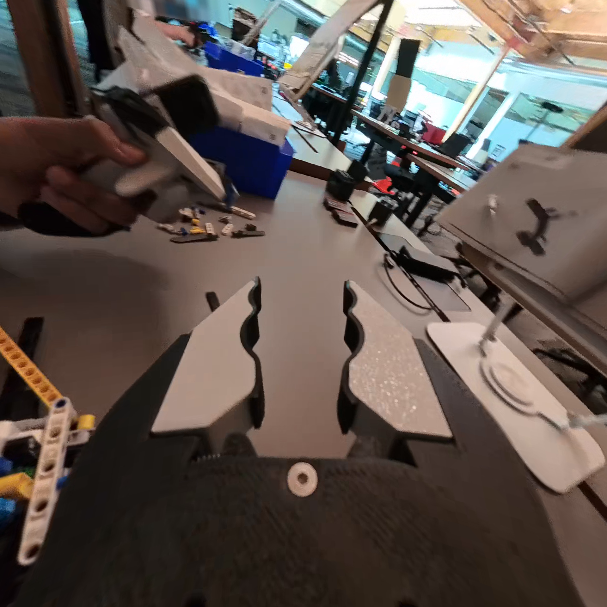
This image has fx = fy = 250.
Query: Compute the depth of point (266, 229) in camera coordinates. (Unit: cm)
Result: 44.0
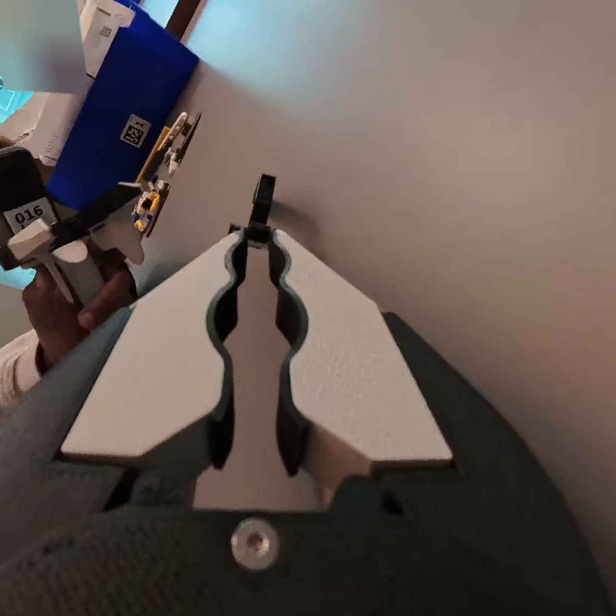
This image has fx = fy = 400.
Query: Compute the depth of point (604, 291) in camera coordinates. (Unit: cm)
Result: 11.0
